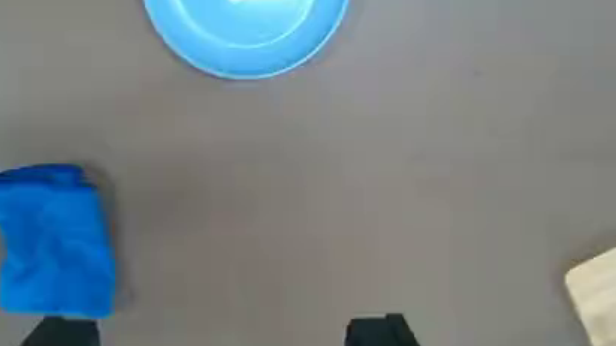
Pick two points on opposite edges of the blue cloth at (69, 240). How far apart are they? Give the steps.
Physical span ≈ 10.2 cm
Endpoints: (4, 249), (108, 236)
Span in the image = sqrt((108 - 4)^2 + (249 - 236)^2) = 105 px
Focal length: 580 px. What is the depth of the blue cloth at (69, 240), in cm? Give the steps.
Distance from the camera = focal length * physical span / span in the image = 580 * 10.2 / 105 = 56.3 cm
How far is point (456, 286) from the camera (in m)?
0.632
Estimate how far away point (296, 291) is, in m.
0.628
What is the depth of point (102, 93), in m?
0.580
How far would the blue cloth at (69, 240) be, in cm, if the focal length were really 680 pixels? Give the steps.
Distance from the camera = focal length * physical span / span in the image = 680 * 10.2 / 105 = 66.1 cm
